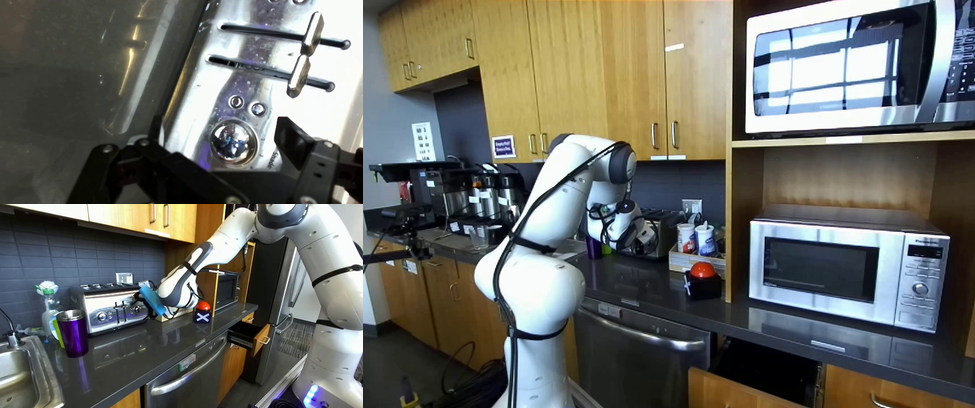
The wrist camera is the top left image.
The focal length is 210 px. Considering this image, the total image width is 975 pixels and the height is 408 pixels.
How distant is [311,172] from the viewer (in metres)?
0.09

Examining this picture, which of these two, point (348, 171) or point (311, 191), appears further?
point (348, 171)

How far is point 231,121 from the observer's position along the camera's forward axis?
0.18 meters

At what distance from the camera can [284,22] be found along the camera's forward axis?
0.18 metres

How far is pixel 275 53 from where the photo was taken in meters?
0.18

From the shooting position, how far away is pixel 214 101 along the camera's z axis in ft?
0.65

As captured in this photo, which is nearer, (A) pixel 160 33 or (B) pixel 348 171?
(B) pixel 348 171

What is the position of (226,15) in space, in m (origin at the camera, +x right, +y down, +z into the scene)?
(0.044, -0.088, 0.211)

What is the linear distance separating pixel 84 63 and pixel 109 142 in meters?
0.08

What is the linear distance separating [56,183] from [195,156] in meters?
0.12

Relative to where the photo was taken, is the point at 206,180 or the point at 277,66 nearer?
the point at 206,180

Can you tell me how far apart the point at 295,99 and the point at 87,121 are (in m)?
0.18

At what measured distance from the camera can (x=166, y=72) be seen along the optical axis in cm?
24.1

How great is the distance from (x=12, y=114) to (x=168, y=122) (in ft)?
0.43

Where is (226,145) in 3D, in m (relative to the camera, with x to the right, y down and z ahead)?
(0.037, 0.036, 0.175)

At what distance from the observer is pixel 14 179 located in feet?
0.50

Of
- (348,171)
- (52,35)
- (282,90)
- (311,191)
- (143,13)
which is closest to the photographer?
(311,191)

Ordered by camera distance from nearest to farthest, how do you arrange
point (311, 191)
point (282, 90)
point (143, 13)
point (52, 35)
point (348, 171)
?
point (311, 191) → point (348, 171) → point (52, 35) → point (282, 90) → point (143, 13)

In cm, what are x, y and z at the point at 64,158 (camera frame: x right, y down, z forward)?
(-10.0, 4.8, 17.7)

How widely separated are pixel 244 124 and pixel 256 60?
0.06 metres

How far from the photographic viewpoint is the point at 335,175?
8.5 centimetres

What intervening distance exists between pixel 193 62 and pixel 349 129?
14.5cm

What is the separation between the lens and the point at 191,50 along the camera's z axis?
0.750ft
